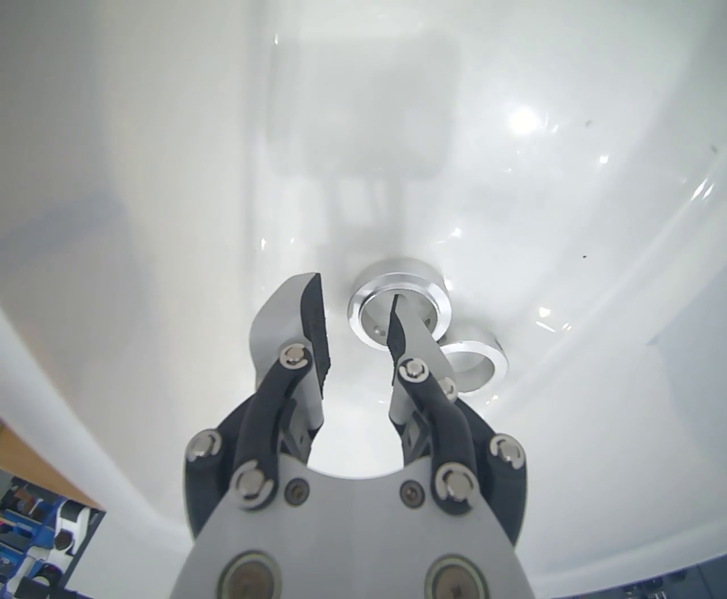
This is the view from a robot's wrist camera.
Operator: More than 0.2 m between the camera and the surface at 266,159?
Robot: no
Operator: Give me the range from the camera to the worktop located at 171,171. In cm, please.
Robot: about 11.3 cm
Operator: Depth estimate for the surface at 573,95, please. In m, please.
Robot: about 0.083 m
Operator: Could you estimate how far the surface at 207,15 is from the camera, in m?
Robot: about 0.081 m
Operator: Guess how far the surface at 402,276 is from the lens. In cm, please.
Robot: about 12.3 cm
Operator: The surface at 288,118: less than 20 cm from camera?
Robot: yes
